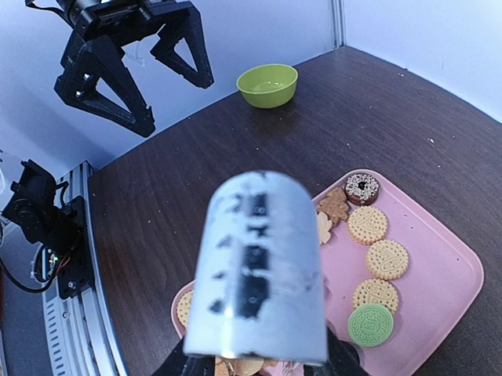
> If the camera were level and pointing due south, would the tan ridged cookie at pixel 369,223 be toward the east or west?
west
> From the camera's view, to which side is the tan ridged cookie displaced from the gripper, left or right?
right
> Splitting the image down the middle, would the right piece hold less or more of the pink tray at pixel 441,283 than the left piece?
more
